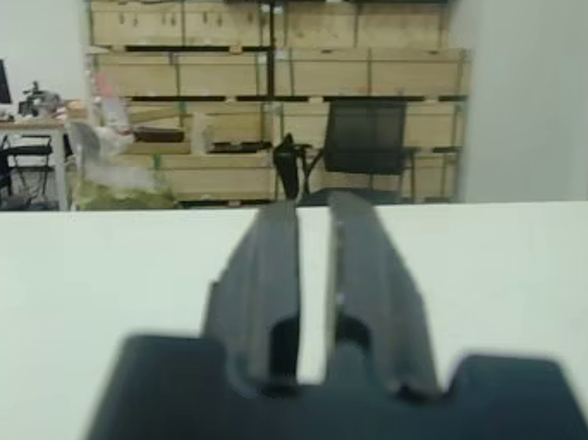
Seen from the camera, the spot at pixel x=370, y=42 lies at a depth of 2.9m.
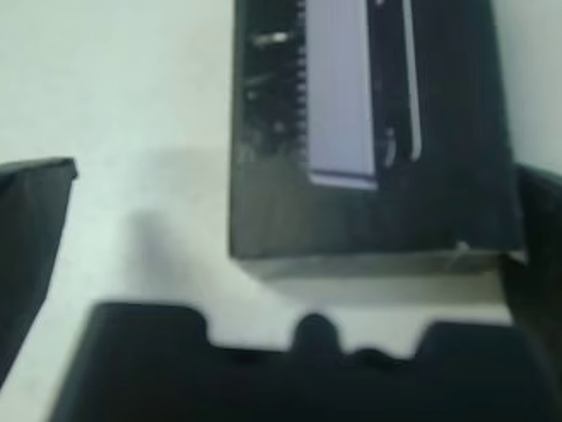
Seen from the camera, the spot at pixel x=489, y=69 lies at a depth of 0.1m.
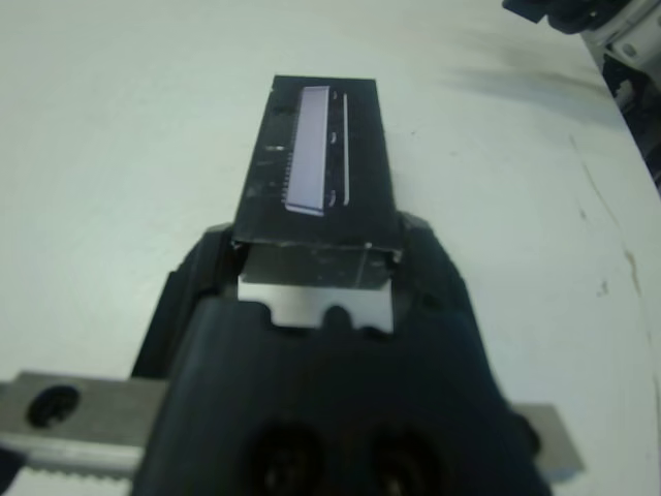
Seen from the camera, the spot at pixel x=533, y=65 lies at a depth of 0.3m.
